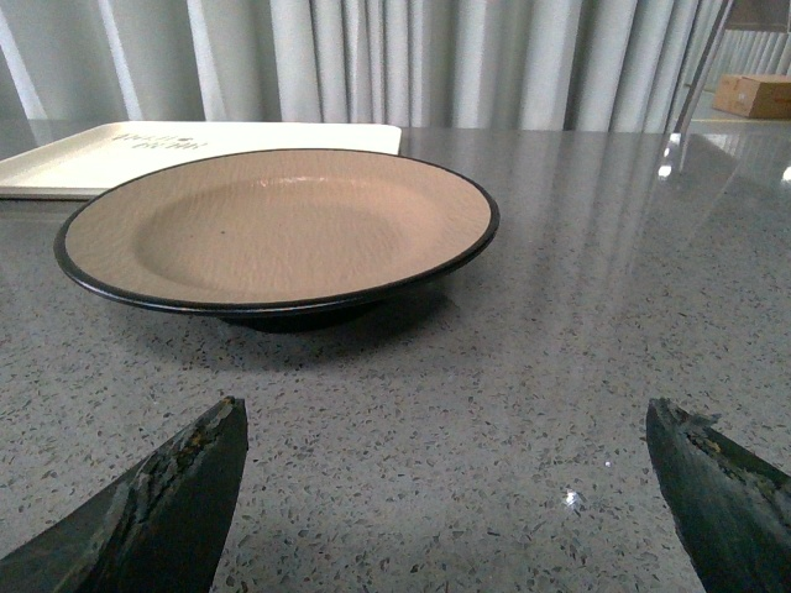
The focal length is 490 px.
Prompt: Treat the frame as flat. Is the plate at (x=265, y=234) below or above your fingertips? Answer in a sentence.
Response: The plate at (x=265, y=234) appears above the fingertips in the frame.

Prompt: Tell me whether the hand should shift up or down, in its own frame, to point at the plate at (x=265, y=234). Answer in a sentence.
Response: In the gripper's own frame, the vertical direction toward the plate at (x=265, y=234) is down.

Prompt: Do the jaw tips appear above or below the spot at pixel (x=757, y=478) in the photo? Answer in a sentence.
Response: The jaw tips appear above the spot at pixel (x=757, y=478) in the photo.

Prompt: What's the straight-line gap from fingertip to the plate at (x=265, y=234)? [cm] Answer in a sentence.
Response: Measured from the fingertips, the plate at (x=265, y=234) is 23.6 cm away.

